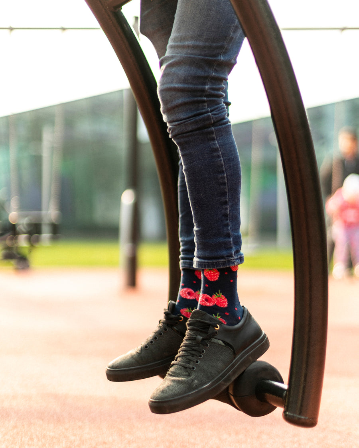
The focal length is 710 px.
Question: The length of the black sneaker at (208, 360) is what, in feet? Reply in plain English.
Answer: I'd put the black sneaker at (208, 360) at 1 foot.

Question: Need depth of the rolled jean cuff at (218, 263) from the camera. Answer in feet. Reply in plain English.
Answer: That's 5 feet.

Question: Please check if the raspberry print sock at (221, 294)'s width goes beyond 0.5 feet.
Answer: no

